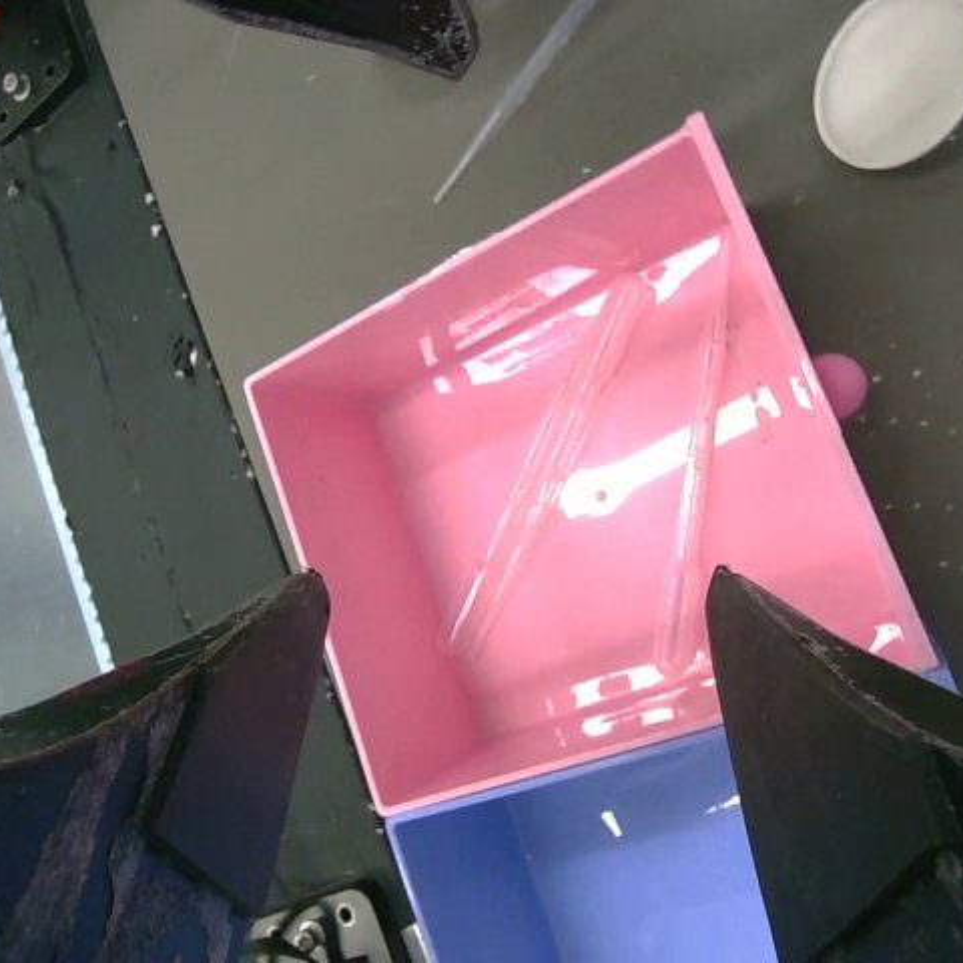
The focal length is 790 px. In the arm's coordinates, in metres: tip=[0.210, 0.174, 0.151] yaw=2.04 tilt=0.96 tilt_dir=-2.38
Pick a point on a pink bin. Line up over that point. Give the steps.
Pink bin: pixel (376, 462)
Spot straight below the gripper: (666, 556)
Gap right in the image ≈ -0.113 m
Gap up in the image ≈ 0.035 m
Image right, in the arm's axes = (cos(yaw), sin(yaw)) = (cos(2.04), sin(2.04)) = (-0.452, 0.892)
Image up, in the arm's axes = (-sin(yaw), cos(yaw)) = (-0.892, -0.452)
Move = gap right × image right + gap up × image up = -0.113 × (-0.452, 0.892) + 0.035 × (-0.892, -0.452) = (0.020, -0.117) m
Target = tip + move = (0.210, 0.174) + (0.020, -0.117) = (0.230, 0.057) m
Distance to move = √(0.020² + (-0.117)²) = 0.119 m
Lined up already (within 0.02 m)? 0.119 ≥ 0.02, so no
